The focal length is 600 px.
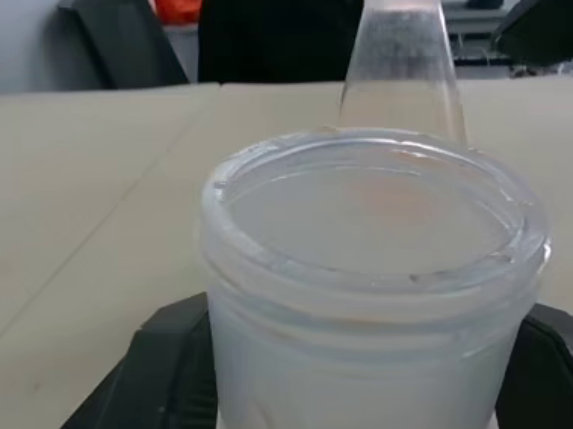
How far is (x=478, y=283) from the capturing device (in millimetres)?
69

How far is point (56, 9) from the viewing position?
97.3 centimetres

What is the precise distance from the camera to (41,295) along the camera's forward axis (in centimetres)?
34.3

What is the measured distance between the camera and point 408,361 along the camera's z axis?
0.229ft

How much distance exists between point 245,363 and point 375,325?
1.9 cm

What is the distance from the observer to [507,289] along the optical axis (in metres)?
0.07

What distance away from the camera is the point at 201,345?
78 mm

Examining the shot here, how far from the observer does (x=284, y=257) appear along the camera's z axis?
0.07 meters

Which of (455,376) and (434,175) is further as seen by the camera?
(434,175)

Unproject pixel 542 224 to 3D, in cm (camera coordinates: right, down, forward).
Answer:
(3.5, 0.1, 8.1)

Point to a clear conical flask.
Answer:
[401,38]

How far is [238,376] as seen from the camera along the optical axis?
0.08 metres

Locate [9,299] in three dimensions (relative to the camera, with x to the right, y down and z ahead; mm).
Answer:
(-158, 49, 342)

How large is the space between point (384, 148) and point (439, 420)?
1.98 inches

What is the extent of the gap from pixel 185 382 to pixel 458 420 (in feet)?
0.12

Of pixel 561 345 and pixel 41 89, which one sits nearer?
pixel 561 345

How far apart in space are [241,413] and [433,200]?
0.144 feet

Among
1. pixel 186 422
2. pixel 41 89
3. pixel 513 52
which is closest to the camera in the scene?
pixel 186 422
